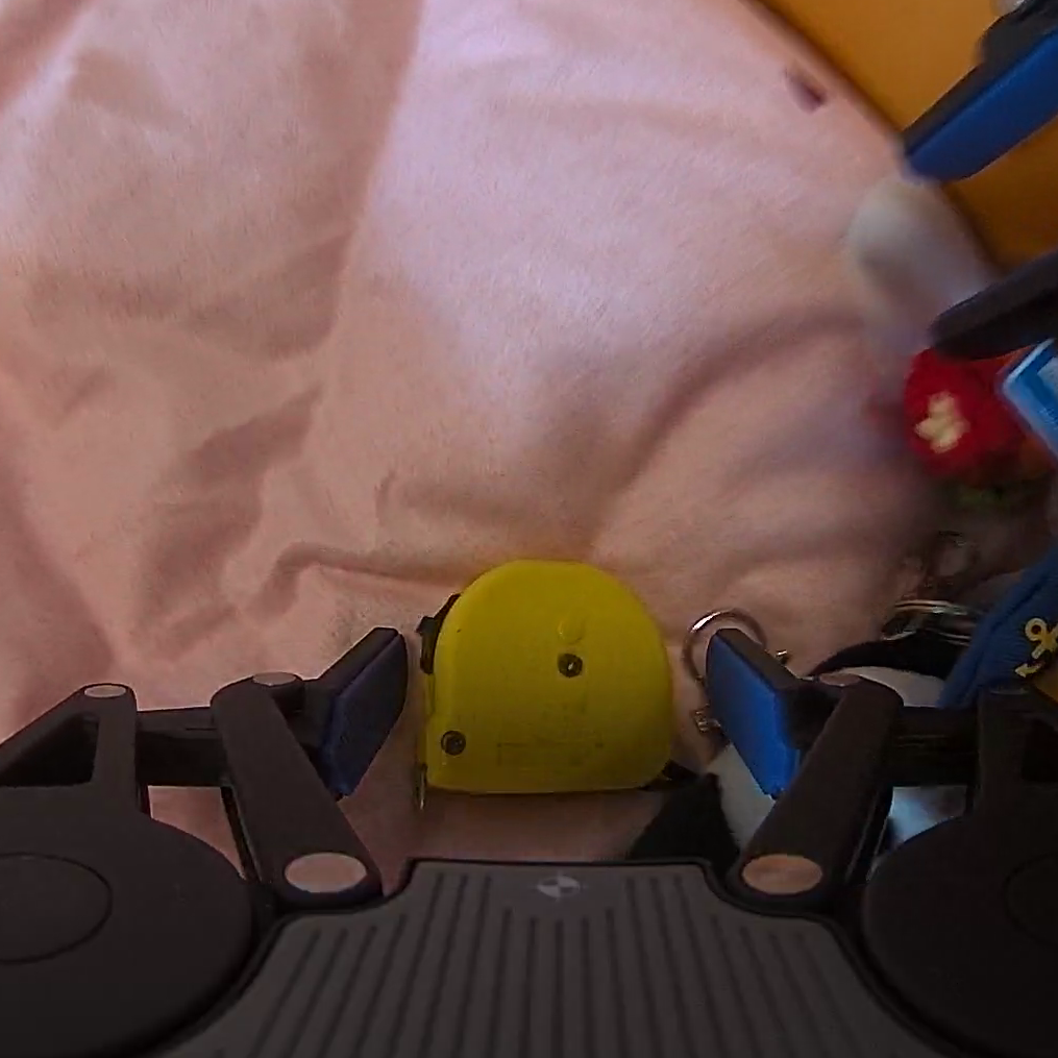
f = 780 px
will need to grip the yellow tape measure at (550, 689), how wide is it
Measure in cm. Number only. 4.7
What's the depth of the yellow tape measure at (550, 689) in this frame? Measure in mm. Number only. 139
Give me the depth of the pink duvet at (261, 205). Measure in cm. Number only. 16.7
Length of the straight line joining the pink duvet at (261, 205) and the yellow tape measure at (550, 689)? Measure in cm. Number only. 12.6
